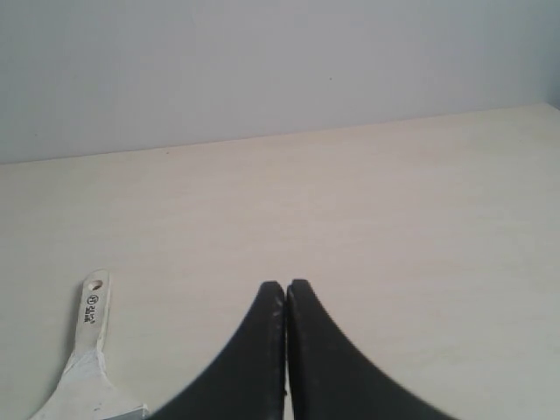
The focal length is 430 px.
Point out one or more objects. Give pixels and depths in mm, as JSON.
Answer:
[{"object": "brush handle", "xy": [90, 315], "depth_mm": 377}]

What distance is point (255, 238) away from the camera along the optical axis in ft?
1.511

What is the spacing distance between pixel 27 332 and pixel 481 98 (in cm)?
66.2

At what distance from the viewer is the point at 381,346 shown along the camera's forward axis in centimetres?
33.4

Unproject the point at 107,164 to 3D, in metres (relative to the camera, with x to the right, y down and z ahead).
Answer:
(-0.253, -0.043, 0.640)

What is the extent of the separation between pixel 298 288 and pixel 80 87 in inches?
24.22

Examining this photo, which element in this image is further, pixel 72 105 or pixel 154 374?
pixel 72 105

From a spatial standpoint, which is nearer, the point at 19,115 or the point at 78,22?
the point at 78,22

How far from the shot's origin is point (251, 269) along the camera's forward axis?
1.377ft

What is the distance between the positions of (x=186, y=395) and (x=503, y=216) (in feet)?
1.538

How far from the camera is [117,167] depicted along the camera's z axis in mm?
629

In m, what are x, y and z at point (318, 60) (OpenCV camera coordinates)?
(0.057, -0.188, 0.614)

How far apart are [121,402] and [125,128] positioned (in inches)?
17.97

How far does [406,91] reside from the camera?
25.70 inches

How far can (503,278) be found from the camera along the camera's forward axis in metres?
0.386

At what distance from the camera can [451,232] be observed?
1.461 ft

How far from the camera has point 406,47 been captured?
2.007ft

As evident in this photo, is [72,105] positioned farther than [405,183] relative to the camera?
Yes
